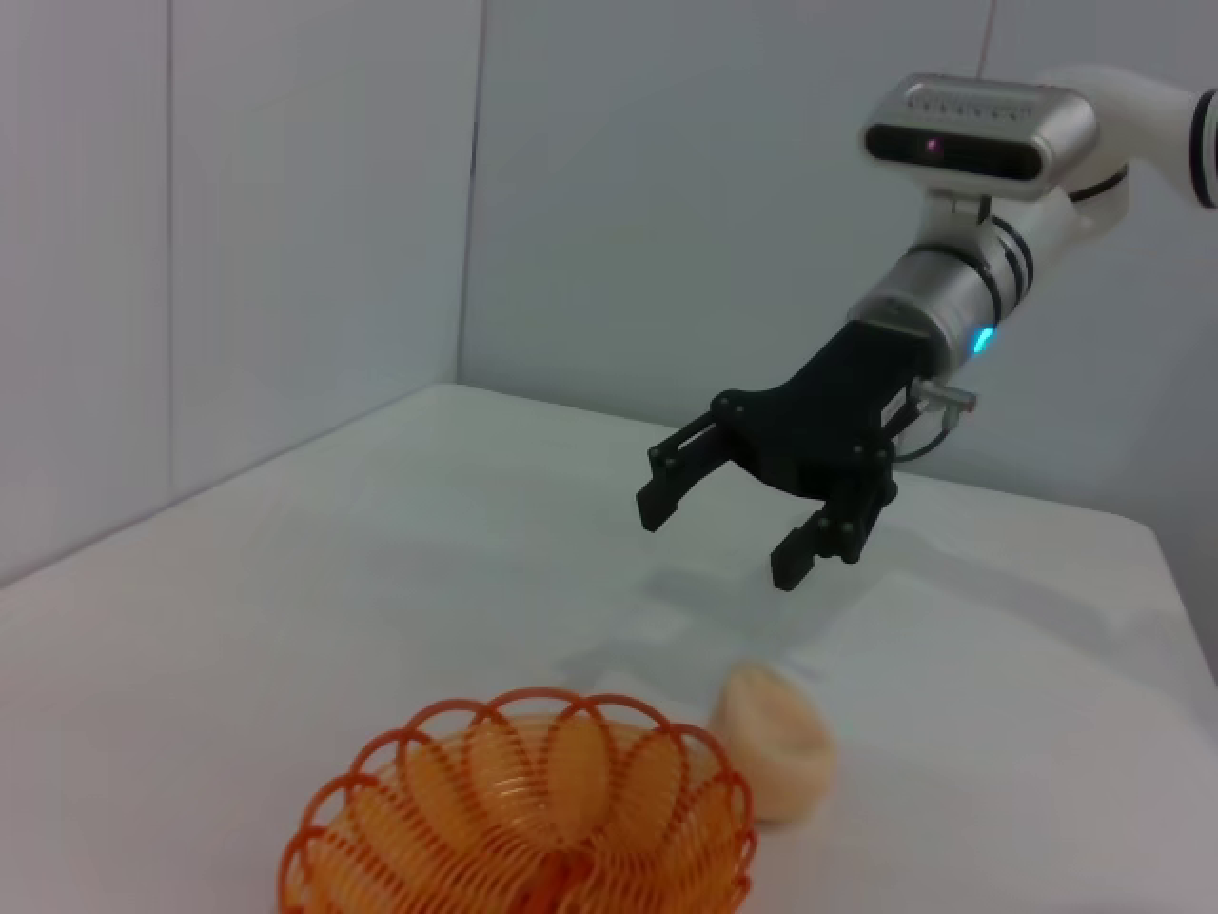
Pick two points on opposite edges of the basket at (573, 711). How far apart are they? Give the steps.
Real size ~ 14.5 cm
Opposite edges: (311, 800), (752, 800)
Size in pixels = 752 - 311 = 441 px
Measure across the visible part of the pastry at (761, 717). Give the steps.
Real size ~ 6.3 cm
Opposite edges: (734, 665), (811, 810)
Size in pixels = sqrt((811 - 734)**2 + (810 - 665)**2) = 164 px
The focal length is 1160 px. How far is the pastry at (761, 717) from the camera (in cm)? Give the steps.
Depth = focal length * real size / size in pixels = 1160 * 6.3 / 164 = 44.6 cm
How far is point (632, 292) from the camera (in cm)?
95.1
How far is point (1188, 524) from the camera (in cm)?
90.0
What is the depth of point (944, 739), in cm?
54.7
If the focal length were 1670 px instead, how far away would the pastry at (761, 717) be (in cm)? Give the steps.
Depth = focal length * real size / size in pixels = 1670 * 6.3 / 164 = 64.2 cm
